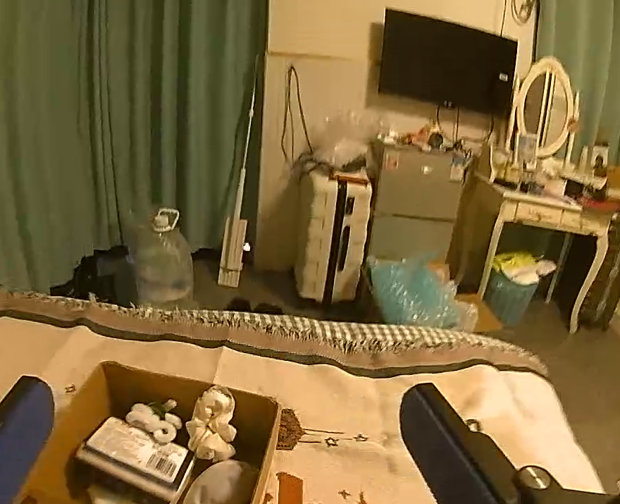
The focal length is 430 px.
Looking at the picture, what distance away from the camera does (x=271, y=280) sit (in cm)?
224.1

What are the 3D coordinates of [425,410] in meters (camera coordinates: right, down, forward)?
(0.030, 0.039, 0.102)

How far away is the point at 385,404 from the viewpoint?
60.2 centimetres

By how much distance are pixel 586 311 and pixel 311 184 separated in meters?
1.720

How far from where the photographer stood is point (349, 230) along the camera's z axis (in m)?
1.869

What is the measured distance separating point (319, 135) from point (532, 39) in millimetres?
1321

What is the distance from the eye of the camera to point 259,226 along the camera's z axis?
2299 millimetres

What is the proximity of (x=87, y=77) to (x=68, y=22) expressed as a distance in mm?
331

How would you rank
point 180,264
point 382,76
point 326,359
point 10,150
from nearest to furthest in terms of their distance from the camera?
point 326,359 → point 10,150 → point 180,264 → point 382,76

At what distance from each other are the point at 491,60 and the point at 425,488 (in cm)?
205.8

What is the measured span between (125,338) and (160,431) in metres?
0.256

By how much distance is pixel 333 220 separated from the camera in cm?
184.8

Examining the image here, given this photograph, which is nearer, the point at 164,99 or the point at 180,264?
the point at 180,264

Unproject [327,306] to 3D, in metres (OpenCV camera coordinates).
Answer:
(0.087, 0.257, 2.042)

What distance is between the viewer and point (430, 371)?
67.0 cm

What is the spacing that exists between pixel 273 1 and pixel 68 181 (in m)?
1.343

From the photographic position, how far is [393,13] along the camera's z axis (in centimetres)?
181.6

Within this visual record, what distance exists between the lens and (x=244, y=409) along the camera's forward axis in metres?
0.464

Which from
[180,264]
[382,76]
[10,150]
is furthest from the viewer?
[382,76]

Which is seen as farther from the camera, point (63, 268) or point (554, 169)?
point (554, 169)

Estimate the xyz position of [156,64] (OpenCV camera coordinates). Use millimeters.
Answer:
(-747, -968, 1976)

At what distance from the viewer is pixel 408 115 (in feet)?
6.786

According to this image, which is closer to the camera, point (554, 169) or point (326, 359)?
point (326, 359)
